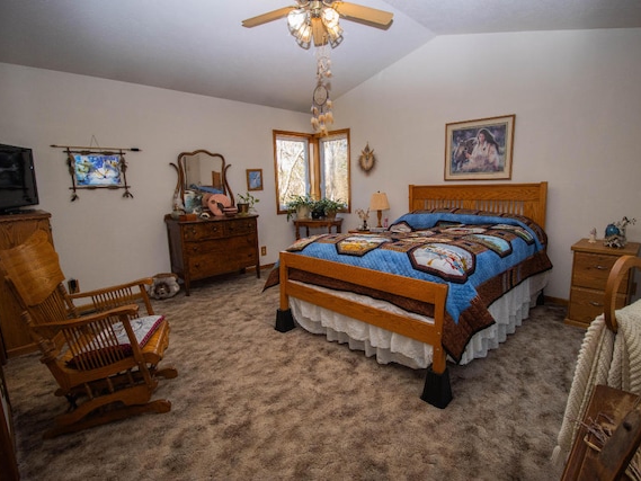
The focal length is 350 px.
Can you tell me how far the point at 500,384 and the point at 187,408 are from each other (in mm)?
2002

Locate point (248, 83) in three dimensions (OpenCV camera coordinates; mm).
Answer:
(-896, -1971, 4406)

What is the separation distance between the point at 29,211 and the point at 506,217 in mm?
4501

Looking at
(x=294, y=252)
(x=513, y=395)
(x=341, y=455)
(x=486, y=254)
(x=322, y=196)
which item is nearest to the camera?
(x=341, y=455)

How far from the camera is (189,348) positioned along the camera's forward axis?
2934 mm

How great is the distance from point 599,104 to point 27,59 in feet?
17.4

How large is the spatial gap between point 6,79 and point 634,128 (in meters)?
5.75

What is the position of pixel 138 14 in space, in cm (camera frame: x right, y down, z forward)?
(-147, -183, 287)

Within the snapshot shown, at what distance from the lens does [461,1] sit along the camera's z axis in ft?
9.91

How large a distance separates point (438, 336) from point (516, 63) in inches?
126

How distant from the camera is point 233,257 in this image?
464 centimetres

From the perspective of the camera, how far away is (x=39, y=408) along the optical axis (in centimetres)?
227

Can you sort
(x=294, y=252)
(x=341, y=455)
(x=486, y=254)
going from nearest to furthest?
(x=341, y=455)
(x=486, y=254)
(x=294, y=252)

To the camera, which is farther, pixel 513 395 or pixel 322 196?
pixel 322 196

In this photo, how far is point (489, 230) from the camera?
3251mm

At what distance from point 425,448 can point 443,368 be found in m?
0.47

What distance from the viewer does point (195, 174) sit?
4.61m

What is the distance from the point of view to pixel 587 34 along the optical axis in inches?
124

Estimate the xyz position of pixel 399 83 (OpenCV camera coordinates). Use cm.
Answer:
(107, -210, 459)

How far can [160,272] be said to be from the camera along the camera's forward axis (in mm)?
4460

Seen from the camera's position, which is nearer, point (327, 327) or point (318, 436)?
point (318, 436)

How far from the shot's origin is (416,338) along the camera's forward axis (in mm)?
2181

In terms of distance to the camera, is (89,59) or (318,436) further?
(89,59)
